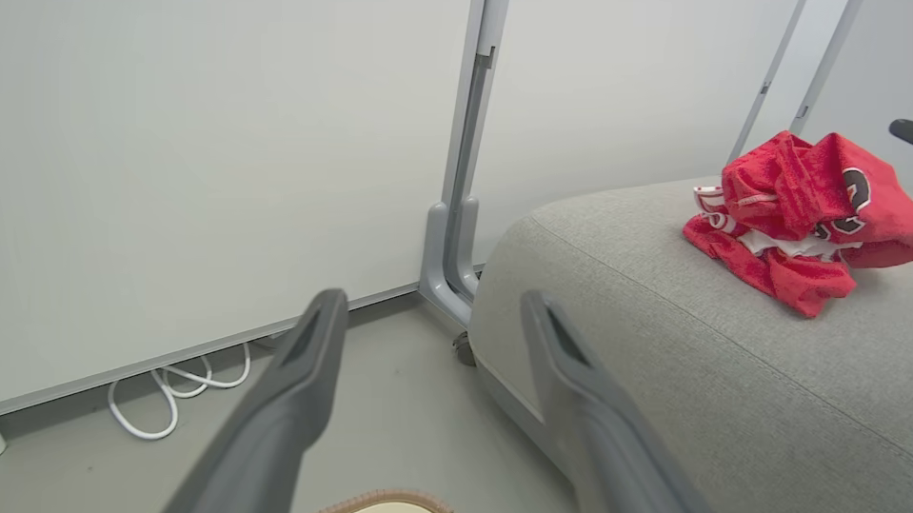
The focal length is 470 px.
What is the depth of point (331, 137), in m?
0.64
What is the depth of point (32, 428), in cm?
59.3
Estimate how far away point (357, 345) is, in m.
0.83
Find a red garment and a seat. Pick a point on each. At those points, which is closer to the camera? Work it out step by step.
Red garment: at (803, 191), depth: about 41.0 cm
Seat: at (854, 424), depth: about 33.4 cm
Comparison: 33.4 < 41.0
Closer: seat
